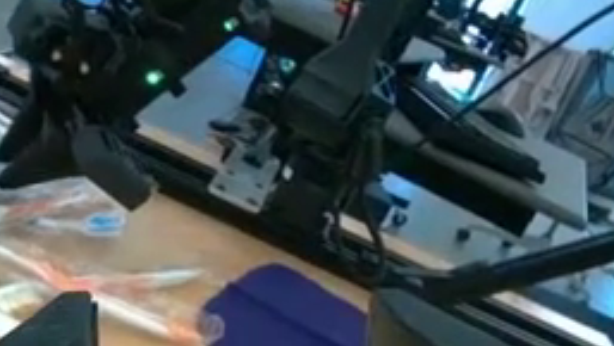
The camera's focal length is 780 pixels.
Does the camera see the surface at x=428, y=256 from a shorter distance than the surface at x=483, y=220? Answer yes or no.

yes

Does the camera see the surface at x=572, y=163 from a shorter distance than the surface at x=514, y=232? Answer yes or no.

no

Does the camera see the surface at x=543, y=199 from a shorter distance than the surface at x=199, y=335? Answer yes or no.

no

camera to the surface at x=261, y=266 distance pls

62.5 cm

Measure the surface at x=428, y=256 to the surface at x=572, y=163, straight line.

69.3 cm

